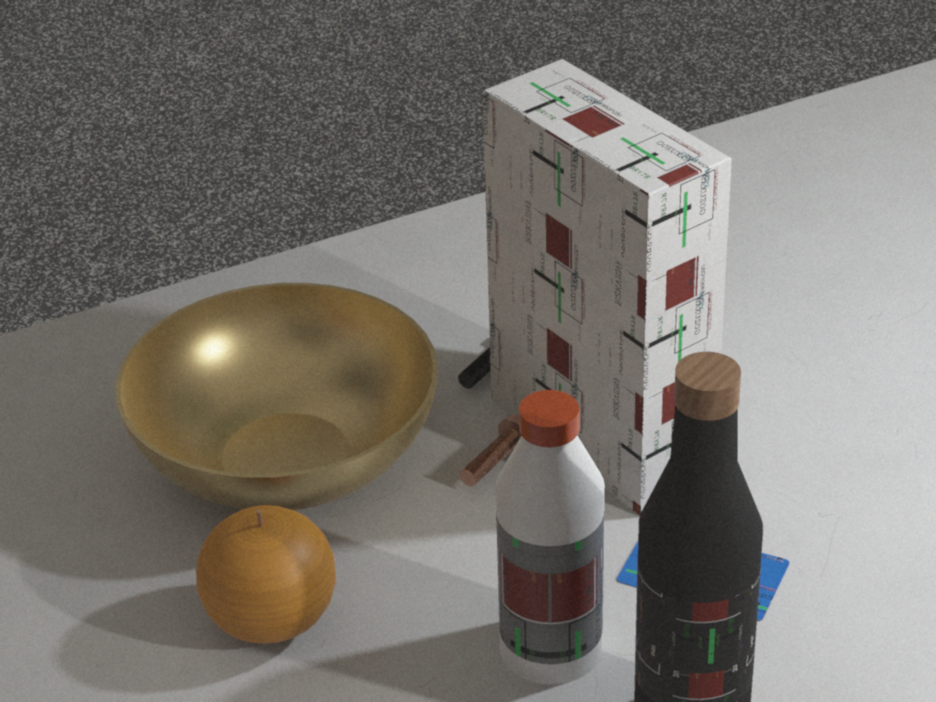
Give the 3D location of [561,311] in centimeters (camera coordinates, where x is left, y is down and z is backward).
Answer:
(-5.4, -2.3, -120.9)

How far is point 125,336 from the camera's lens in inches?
54.58

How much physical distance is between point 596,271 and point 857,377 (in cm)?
24.8

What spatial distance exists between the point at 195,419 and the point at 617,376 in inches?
10.83

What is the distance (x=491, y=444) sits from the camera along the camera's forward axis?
49.51 inches

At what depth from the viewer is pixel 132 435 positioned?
3.942 feet

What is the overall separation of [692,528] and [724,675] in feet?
0.310

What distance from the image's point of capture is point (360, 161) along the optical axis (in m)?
2.846

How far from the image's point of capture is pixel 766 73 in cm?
300.9

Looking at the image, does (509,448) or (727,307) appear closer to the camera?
(509,448)

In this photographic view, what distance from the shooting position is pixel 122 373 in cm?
124.7

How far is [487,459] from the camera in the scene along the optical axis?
4.094 ft

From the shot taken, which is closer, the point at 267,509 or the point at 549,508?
the point at 549,508

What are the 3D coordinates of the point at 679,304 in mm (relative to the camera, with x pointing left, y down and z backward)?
(-117, -26, -1153)

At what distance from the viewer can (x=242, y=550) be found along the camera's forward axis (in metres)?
1.112

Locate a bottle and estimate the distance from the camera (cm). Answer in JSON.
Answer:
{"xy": [550, 546], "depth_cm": 106.0}

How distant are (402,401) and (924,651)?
0.349m

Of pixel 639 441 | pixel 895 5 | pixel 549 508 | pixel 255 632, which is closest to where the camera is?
pixel 549 508
